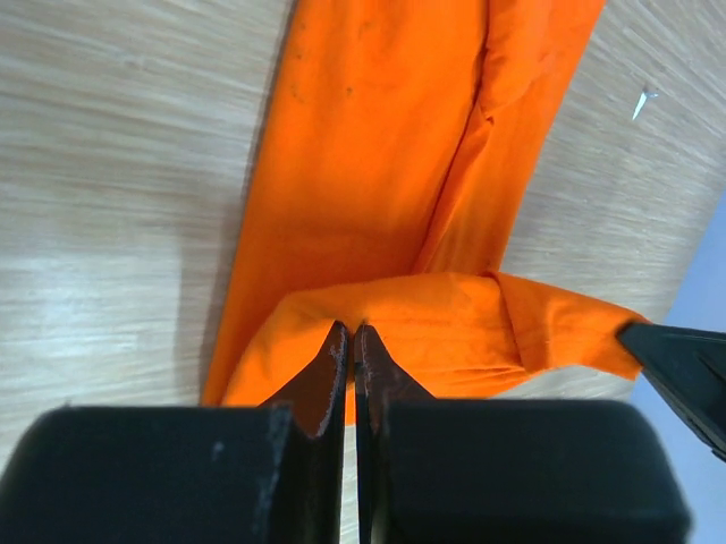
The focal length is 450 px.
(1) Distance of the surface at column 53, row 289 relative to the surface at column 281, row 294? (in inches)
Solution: ~3.7 in
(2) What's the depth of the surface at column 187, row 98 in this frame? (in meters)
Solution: ~0.173 m
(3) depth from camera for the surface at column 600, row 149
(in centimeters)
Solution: ~36.0 cm
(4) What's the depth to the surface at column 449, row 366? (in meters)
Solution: ~0.203 m
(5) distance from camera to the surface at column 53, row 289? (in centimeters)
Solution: ~17.1 cm
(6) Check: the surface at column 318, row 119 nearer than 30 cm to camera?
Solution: Yep
